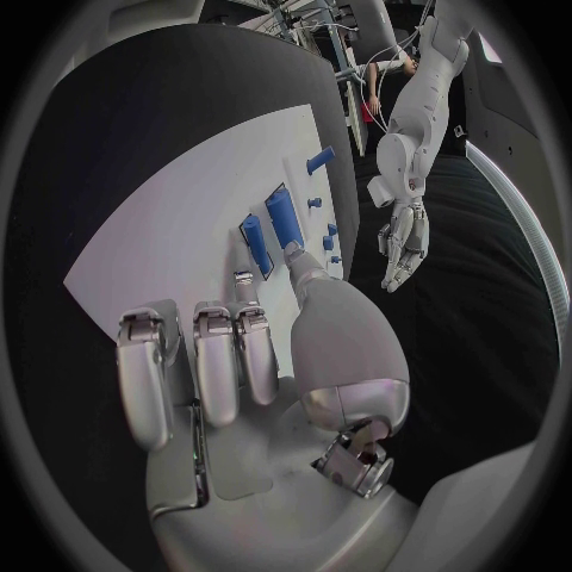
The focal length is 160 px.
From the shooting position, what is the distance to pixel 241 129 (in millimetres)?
131

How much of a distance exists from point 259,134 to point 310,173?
110mm

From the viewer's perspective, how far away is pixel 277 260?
0.192 metres

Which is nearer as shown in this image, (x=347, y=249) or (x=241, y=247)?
(x=241, y=247)

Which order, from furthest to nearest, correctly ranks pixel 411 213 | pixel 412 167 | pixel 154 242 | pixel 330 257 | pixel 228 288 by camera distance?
pixel 330 257 → pixel 411 213 → pixel 412 167 → pixel 228 288 → pixel 154 242

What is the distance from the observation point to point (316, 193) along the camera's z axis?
0.876ft

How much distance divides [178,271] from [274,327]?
0.428ft

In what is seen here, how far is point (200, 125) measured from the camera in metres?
0.100

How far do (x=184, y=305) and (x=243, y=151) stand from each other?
0.128 meters

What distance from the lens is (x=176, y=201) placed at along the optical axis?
0.096m

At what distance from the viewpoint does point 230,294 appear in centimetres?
14.2

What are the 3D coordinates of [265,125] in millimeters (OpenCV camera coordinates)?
(-20, -155, 156)

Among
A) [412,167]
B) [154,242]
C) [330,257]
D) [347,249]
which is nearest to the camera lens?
[154,242]

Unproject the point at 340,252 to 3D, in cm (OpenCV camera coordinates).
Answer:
(16.3, -7.4, 42.3)

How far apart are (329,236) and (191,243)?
0.835 ft

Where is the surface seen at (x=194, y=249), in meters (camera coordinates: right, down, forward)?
(-0.067, -0.022, 0.111)

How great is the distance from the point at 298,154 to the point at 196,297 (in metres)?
0.216

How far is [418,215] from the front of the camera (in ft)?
0.766

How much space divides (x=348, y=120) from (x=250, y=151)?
155.1 cm

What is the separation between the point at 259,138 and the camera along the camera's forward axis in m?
0.151

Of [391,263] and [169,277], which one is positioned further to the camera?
[391,263]

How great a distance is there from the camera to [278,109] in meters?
0.172

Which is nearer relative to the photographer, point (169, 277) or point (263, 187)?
point (169, 277)
